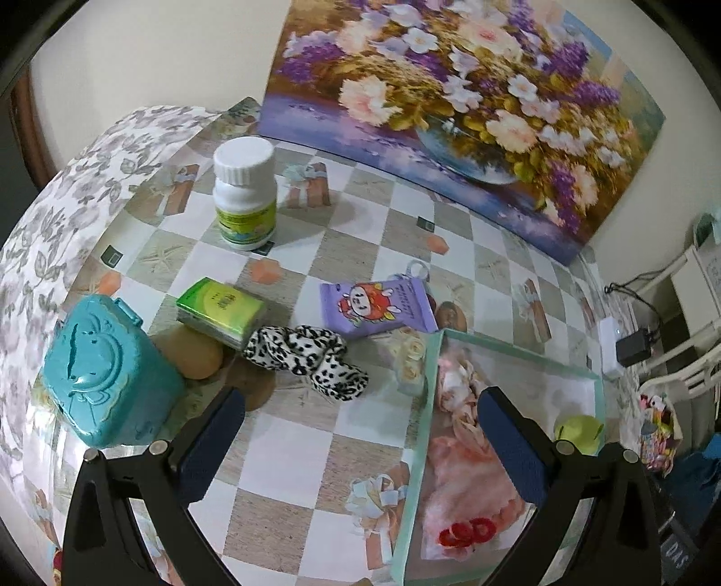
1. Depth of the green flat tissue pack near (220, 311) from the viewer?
Its depth is about 7.3 inches.
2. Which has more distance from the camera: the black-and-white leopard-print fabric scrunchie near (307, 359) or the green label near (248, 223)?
The green label, it's more distant.
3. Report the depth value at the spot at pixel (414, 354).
10.0 inches or so.
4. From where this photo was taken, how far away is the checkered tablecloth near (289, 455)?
Roughly 7.4 inches.
